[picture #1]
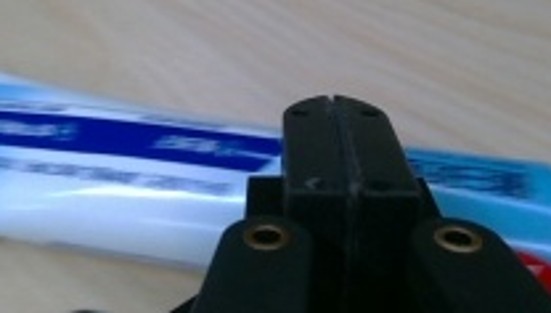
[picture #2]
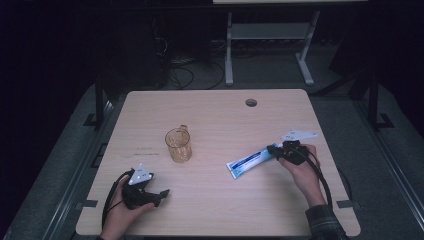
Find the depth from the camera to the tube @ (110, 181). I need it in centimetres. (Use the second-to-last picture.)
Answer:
15.0 cm
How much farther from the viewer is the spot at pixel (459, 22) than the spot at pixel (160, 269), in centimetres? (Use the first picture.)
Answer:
4.0 cm
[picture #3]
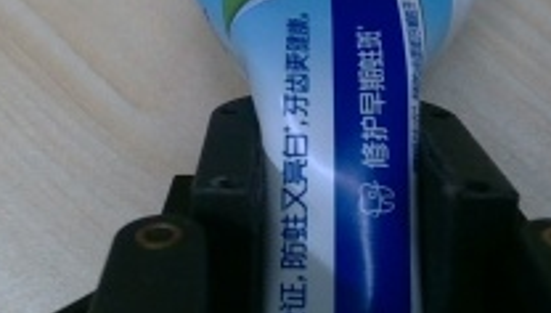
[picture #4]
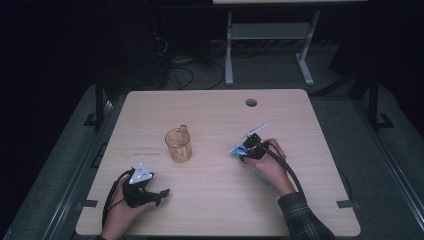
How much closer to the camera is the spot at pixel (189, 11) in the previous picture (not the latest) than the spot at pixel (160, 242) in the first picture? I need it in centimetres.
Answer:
2.3 cm
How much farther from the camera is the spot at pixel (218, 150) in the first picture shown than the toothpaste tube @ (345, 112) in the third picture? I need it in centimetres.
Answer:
7.0 cm
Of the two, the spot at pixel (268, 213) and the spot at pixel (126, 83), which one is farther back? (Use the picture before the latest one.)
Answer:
The spot at pixel (126, 83)
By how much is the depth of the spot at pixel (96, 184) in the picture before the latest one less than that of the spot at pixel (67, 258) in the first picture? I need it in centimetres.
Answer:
4.5 cm
